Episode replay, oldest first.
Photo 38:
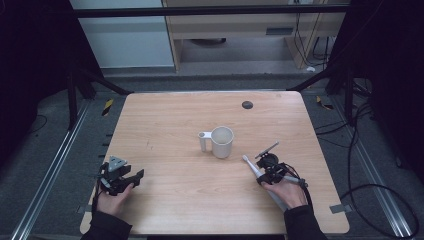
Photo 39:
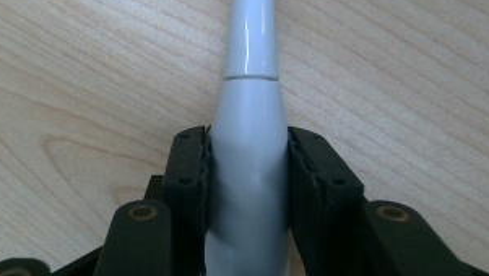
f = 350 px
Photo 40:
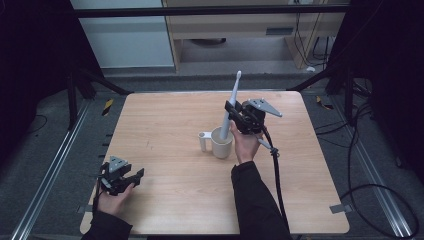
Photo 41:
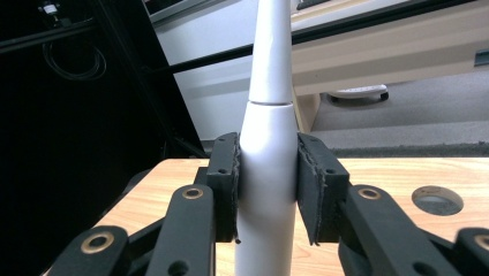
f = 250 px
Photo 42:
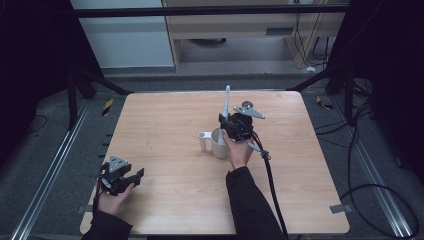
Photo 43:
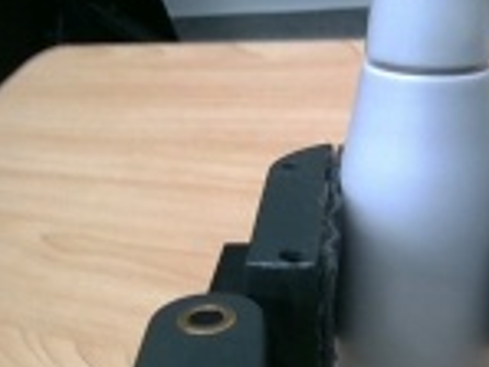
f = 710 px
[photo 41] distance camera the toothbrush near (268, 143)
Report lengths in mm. 90 mm.
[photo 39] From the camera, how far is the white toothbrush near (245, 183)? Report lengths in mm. 85 mm.
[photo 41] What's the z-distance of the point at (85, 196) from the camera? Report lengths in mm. 1199 mm.
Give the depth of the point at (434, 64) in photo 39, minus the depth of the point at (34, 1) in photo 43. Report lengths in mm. -1413 mm.
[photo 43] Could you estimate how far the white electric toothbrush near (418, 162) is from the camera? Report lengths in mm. 85 mm.
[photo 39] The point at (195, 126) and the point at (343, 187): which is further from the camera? The point at (195, 126).
